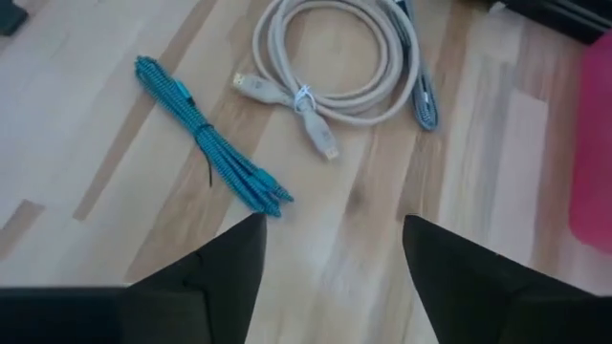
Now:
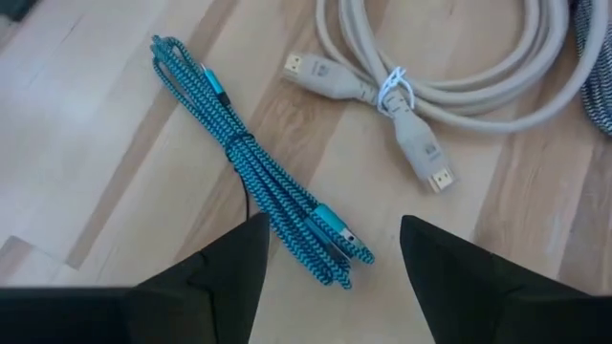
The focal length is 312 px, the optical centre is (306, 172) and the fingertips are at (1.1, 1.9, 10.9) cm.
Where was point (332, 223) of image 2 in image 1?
[268, 180]
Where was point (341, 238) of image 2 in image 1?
[274, 188]
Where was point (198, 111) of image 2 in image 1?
[174, 109]
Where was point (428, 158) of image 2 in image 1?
[324, 139]
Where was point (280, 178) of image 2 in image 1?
[233, 152]
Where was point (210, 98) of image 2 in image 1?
[183, 101]
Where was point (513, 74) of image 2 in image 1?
[373, 90]
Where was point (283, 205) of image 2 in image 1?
[236, 170]
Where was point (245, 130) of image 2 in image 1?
[208, 122]
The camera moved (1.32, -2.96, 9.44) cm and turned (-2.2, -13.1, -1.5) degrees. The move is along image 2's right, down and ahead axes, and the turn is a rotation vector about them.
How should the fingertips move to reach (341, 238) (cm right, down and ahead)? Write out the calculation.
Same point in image 1: (274, 188)
Lens distortion: small
Corrected for the turn = (274, 188) rotated by (2.2, 13.1, 1.5) degrees = (345, 176)
Parallax in y = 176 - 238 = -62 px
Pixels from centre = 176 - 172 = 4 px
Depth = (focal length × move down - pixels from centre × move ahead) / parallax = (312 × (-2.96) - 4 × 9.44) / (-62) = (-923.52 - 37.76) / (-62) = -961.28 / (-62) = 15.5 cm
Right of the camera = (x - centre x) × depth / focal length = (341 - 306) × 15.5 / 312 = 1.7 cm
Down from the camera = (y - centre y) × depth / focal length = (238 - 172) × 15.5 / 312 = 3.3 cm
Offset = (right, down, depth) - fingertips = (1.7, 3.3, 15.5) - (1.1, 1.9, 10.9) = (0.6, 1.4, 4.6) cm
Would closing now pinch that exact spot? no
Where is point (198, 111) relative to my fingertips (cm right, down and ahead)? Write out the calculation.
Same point in image 1: (174, 109)
Lens distortion: small
Corrected for the turn = (174, 109) rotated by (2.2, 13.1, 1.5) degrees = (253, 99)
Parallax in x = 253 - 198 = 55 px
Pixels from centre = 253 - 306 = -53 px
Depth = (focal length × move right - pixels from centre × move ahead) / parallax = (312 × 1.32 - (-53) × 9.44) / 55 = (411.84 - (-500.32)) / 55 = 912.16 / 55 = 16.6 cm
Right of the camera = (x - centre x) × depth / focal length = (198 - 306) × 16.6 / 312 = -5.7 cm
Down from the camera = (y - centre y) × depth / focal length = (111 - 172) × 16.6 / 312 = -3.2 cm
Offset = (right, down, depth) - fingertips = (-5.7, -3.2, 16.6) - (1.1, 1.9, 10.9) = (-6.8, -5.1, 5.7) cm
Would closing now pinch that exact spot? no
